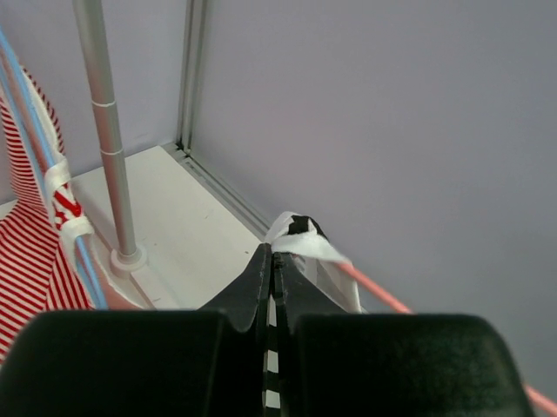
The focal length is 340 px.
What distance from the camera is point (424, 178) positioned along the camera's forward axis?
0.47 metres

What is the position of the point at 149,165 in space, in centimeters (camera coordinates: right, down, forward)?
(-27.0, -9.6, 70.0)

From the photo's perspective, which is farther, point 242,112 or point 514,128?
point 242,112

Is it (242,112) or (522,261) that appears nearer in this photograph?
(522,261)

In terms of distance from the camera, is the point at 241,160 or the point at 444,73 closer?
the point at 444,73

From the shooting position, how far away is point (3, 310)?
45.6 cm

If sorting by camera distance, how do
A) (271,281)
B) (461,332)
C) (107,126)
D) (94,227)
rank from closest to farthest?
(461,332), (271,281), (107,126), (94,227)

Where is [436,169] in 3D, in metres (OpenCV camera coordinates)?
(0.210, -0.056, 0.453)

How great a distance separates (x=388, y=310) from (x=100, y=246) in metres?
0.52

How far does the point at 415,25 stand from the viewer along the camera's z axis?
0.39 metres

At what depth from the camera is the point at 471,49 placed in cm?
36.9

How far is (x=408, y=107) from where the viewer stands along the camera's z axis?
440 mm

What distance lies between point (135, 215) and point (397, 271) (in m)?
0.47

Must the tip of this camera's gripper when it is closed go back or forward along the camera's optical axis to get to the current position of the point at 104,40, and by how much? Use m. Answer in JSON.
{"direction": "forward", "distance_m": 0.129}

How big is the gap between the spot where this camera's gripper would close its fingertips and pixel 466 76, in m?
0.36

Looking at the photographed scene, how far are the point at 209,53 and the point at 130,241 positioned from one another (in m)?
0.38

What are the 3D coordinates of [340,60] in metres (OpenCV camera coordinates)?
(0.085, -0.212, 0.472)

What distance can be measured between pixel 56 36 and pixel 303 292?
0.55 meters

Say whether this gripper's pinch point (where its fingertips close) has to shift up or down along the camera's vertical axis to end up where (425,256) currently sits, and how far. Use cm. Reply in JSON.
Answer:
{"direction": "down", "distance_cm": 5.1}

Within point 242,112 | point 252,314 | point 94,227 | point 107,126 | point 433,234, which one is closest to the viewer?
point 252,314

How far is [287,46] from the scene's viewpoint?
51.7cm

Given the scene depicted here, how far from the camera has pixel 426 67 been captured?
0.41 meters

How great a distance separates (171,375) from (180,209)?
2.125ft

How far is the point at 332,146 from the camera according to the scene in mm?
546

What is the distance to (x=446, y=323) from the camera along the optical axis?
0.109ft

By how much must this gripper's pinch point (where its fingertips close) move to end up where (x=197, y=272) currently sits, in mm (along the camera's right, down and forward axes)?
(-138, 85, 430)
